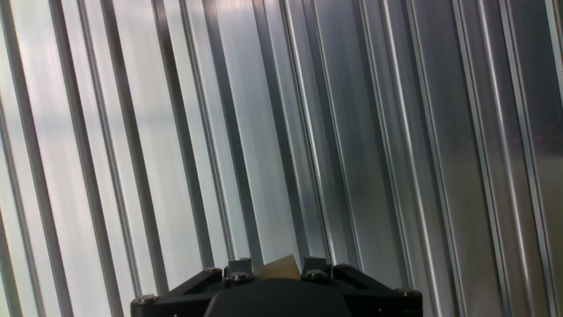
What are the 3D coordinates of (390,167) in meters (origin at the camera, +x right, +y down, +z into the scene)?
(0.087, 0.010, 0.325)

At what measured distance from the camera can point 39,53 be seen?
312 mm

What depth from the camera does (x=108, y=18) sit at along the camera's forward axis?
314 millimetres

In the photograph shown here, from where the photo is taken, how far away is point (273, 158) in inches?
12.64

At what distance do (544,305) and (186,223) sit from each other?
0.995ft

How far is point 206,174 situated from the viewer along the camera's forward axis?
0.32 metres

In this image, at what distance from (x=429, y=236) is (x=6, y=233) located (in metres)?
0.34

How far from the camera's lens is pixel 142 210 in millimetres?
318

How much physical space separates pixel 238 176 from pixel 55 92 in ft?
0.52

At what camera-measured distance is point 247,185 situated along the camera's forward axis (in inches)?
12.62

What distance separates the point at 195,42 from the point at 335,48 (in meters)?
0.11

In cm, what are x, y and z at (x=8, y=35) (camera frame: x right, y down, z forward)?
(-21.6, -9.3, 31.1)

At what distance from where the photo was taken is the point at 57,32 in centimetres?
31.3

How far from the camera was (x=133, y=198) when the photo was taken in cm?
31.8

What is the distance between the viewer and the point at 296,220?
323 millimetres

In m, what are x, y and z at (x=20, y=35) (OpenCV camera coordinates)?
(-0.206, -0.093, 0.311)

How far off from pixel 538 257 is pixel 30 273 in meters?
0.41

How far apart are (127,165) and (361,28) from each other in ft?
0.71
